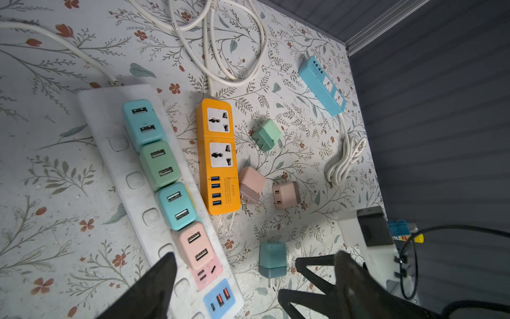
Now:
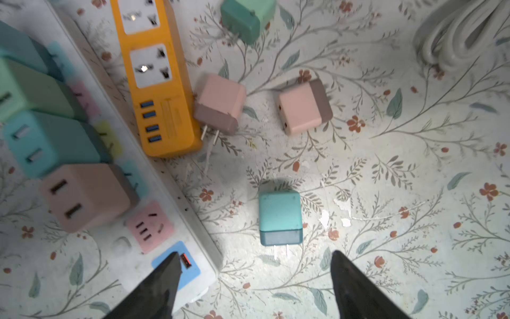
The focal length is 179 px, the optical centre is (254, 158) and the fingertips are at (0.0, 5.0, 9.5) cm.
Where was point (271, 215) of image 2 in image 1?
[273, 257]
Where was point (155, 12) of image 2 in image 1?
[227, 123]
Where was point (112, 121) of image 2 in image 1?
[190, 186]
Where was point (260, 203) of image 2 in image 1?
[262, 250]
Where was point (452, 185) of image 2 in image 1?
[335, 241]
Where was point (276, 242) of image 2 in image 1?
[274, 275]
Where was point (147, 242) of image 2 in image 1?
[202, 281]
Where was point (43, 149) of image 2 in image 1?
[189, 211]
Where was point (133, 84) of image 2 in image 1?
[208, 163]
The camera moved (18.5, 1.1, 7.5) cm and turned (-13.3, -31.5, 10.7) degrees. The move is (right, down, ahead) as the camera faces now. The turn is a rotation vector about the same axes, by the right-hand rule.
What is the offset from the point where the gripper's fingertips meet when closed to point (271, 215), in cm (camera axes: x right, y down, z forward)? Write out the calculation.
Same point in image 1: (273, 257)
Lens distortion: small
Corrected for the turn = (273, 257) rotated by (13.3, 31.5, -10.7) degrees = (402, 210)
Disparity in x = 402 - 271 = 131 px
Pixels from centre = 402 - 254 = 148 px
Depth = (focal length * move right - pixels from centre * move ahead) / disparity = (179 * 18.5 - 148 * 7.5) / 131 = (3311.5 - 1110) / 131 = 2201.5 / 131 = 16.8 cm
Right of the camera ≈ 1.6 cm
Down from the camera ≈ 5.0 cm
Offset = (right, down, depth) - fingertips = (1.6, 5.0, 16.8) - (0.0, 5.0, 9.5) = (1.6, 0.0, 7.3) cm
Between the fingers? no
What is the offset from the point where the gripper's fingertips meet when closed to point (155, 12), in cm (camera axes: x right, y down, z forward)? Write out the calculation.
Same point in image 1: (227, 123)
Lens distortion: small
Corrected for the turn = (227, 123) rotated by (13.3, 31.5, -10.7) degrees = (320, 69)
Disparity in x = 320 - 155 = 165 px
Pixels from centre = 320 - 254 = 66 px
Depth = (focal length * move right - pixels from centre * move ahead) / disparity = (179 * 18.5 - 66 * 7.5) / 165 = (3311.5 - 495) / 165 = 2816.5 / 165 = 17.1 cm
Right of the camera ≈ -9.5 cm
Down from the camera ≈ -13.2 cm
Offset = (right, down, depth) - fingertips = (-9.5, -13.2, 17.1) - (0.0, 5.0, 9.5) = (-9.5, -18.2, 7.6) cm
Between the fingers? no
